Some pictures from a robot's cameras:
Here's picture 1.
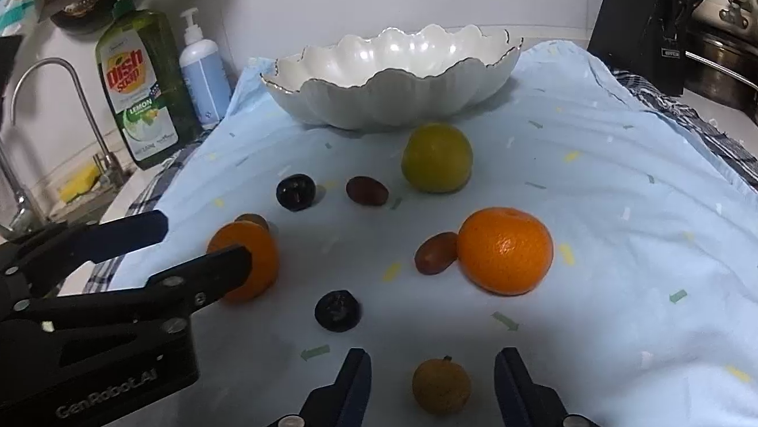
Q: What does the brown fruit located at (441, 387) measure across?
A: About 23 mm.
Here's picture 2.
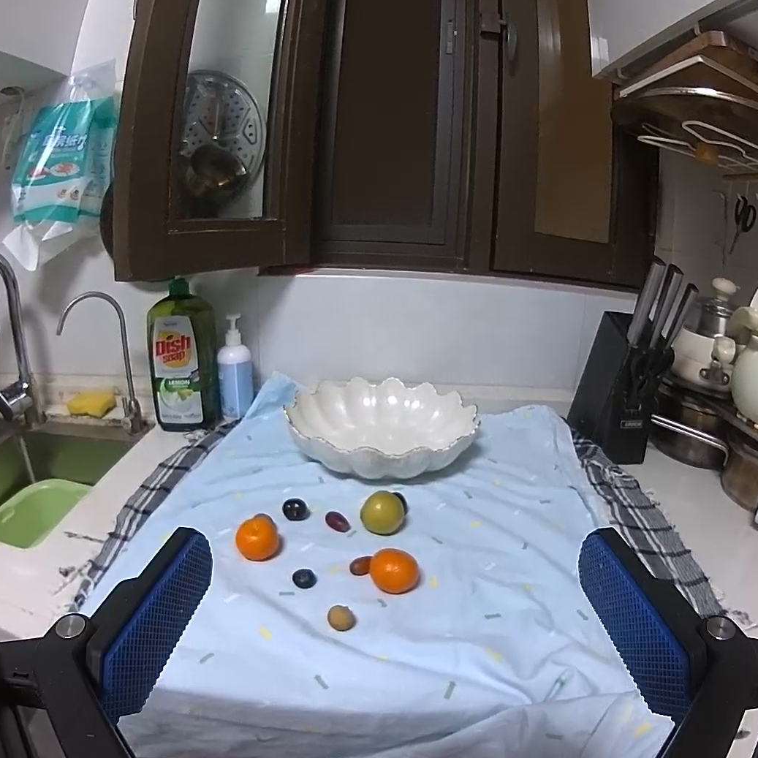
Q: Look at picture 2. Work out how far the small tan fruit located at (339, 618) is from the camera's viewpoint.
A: Maybe 347 mm.
